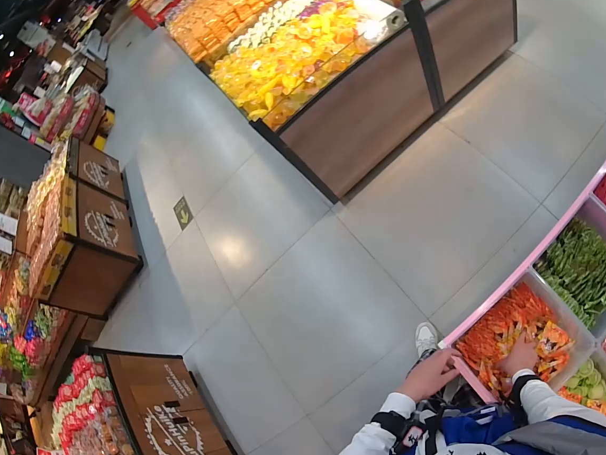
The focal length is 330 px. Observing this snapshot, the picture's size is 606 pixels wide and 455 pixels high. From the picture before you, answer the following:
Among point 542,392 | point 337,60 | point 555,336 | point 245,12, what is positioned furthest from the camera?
point 245,12

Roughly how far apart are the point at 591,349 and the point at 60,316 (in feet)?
10.791

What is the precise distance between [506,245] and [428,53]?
0.959 meters

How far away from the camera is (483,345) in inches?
25.14

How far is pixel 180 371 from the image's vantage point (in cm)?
172.4

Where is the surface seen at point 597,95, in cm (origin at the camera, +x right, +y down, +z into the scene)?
(164.8, -80.3, 116.6)

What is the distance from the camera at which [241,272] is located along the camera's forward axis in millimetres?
2003

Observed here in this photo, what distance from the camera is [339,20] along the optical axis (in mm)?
1216

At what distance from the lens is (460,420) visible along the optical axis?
15.67 inches

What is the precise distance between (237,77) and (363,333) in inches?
53.24

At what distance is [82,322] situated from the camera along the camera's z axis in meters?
2.375

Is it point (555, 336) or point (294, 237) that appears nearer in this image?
point (555, 336)

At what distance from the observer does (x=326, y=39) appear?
47.04 inches

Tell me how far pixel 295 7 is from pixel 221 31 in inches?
16.29

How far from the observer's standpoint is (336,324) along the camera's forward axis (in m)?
1.553

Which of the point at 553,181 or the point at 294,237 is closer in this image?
the point at 553,181

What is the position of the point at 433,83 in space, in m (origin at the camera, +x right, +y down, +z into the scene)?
(0.625, -0.720, 1.402)

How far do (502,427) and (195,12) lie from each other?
2.429 metres

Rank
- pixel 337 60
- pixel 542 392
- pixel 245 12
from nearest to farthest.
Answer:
1. pixel 542 392
2. pixel 337 60
3. pixel 245 12

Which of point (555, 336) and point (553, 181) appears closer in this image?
point (555, 336)

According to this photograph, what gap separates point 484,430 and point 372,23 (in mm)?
1315

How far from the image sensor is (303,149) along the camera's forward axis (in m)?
1.288

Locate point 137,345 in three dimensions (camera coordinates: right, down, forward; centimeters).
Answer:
(-134.0, 90.2, 222.1)
